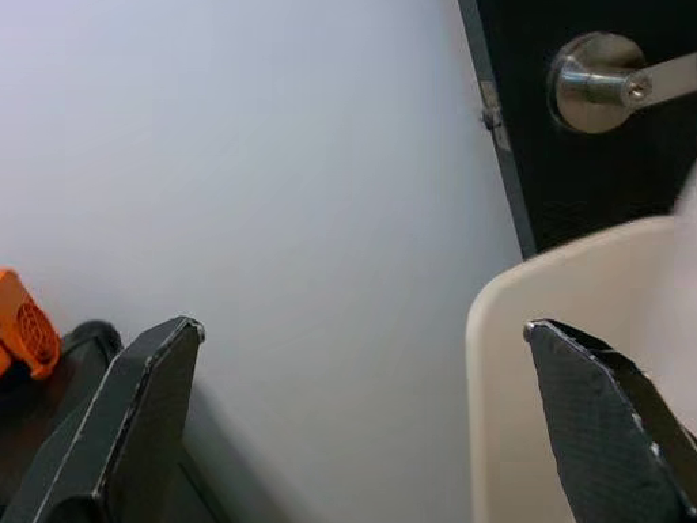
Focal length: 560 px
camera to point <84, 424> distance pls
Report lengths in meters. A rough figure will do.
0.07 meters
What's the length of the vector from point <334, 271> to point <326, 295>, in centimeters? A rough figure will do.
3 centimeters
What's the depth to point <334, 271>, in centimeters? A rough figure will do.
55 centimeters
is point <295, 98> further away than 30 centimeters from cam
Yes
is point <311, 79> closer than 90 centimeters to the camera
Yes
